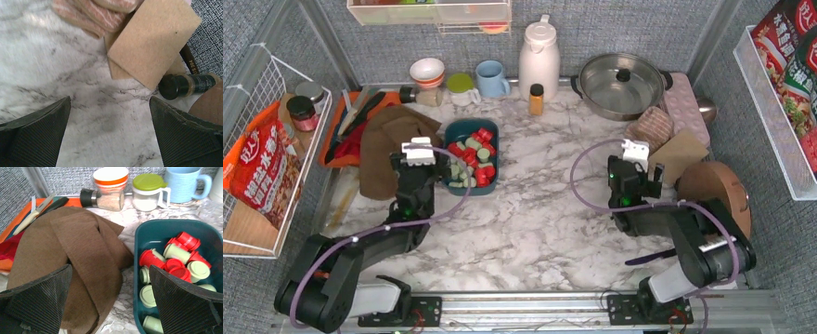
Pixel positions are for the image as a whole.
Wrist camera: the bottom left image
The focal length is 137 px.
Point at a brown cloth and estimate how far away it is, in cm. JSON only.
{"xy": [69, 254], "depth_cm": 21.7}
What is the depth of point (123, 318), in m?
0.237
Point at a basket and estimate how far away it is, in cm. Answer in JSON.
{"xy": [156, 231], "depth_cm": 31.7}
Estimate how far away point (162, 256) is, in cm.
28.5
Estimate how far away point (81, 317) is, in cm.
21.4
